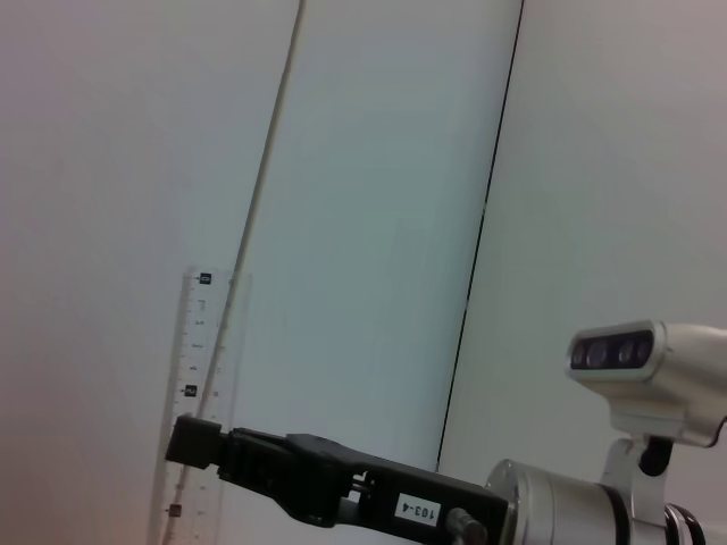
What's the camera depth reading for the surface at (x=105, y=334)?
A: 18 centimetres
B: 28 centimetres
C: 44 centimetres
C
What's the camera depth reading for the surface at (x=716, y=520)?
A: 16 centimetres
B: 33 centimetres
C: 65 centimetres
C
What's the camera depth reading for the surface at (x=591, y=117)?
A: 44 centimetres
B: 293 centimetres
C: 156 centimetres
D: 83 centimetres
D
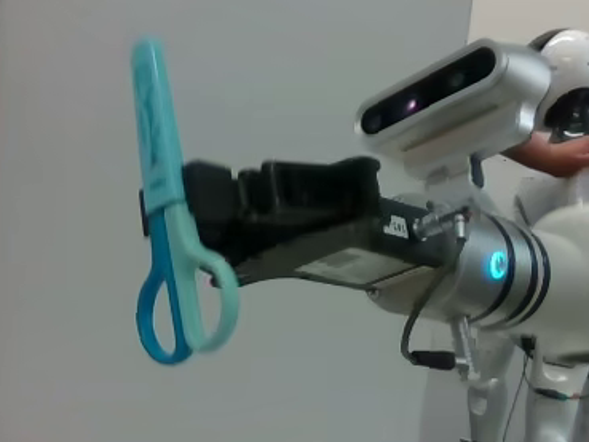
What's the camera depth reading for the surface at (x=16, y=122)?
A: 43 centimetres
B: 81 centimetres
B
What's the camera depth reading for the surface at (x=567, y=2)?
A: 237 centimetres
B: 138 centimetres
A
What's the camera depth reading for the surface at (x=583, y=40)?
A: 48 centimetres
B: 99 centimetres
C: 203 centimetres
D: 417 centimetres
C
